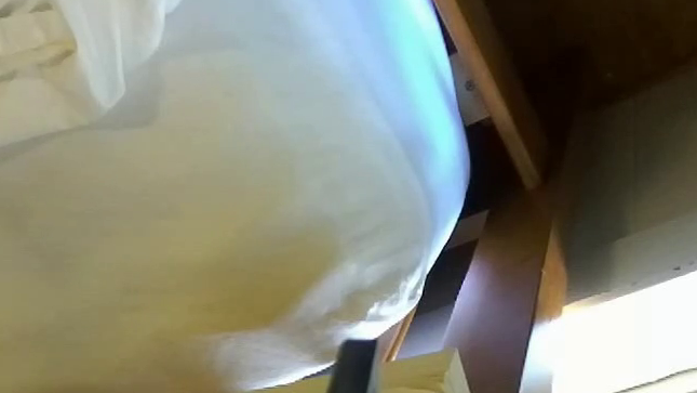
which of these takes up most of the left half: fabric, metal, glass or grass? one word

Fabric

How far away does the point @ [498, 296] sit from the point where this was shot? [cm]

Approximately 66.2 centimetres

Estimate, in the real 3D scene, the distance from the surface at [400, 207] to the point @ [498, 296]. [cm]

Approximately 12.6 centimetres

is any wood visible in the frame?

Yes, there's brown wood on the right side.

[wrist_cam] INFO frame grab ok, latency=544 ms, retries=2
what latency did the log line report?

The log reported a latency of 544 ms.

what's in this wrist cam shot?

A tilted close-up of a mattress or cushion covered in pale fabric, next to a brown wooden frame, with a bright patch at the lower right.

